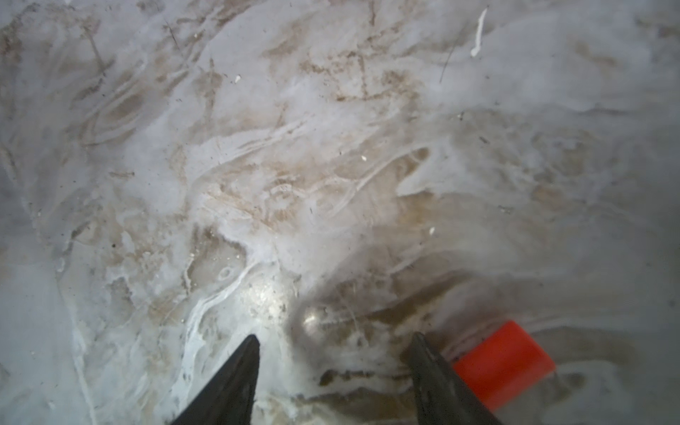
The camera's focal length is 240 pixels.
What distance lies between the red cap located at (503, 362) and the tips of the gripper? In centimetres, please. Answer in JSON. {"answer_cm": 6.0}
